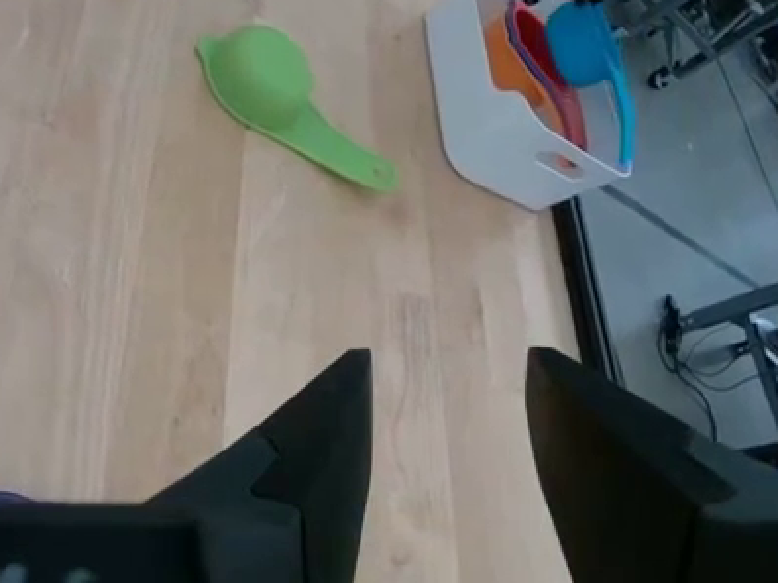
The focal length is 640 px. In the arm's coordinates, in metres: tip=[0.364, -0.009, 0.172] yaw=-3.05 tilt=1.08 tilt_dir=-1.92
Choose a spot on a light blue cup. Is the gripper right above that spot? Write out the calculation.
Light blue cup: at (582, 44)
Spot straight below the gripper: (105, 525)
Offset right in the image ≈ 0.245 m
Offset up in the image ≈ 0.364 m
Image right, in the arm's axes = (cos(yaw), sin(yaw)) = (cos(-3.05), sin(-3.05)) = (-0.996, -0.091)
Image up, in the arm's axes = (-sin(yaw), cos(yaw)) = (0.091, -0.996)
Move = offset right · image right + offset up · image up = 0.245 · (-0.996, -0.091) + 0.364 · (0.091, -0.996) = (-0.211, -0.385) m
New position = tip + move = (0.364, -0.009) + (-0.211, -0.385) = (0.153, -0.394) m
Length of the move = √((-0.211)² + (-0.385)²) = 0.439 m
Lined up (within 0.02 m)? 0.439 ≥ 0.02, so no
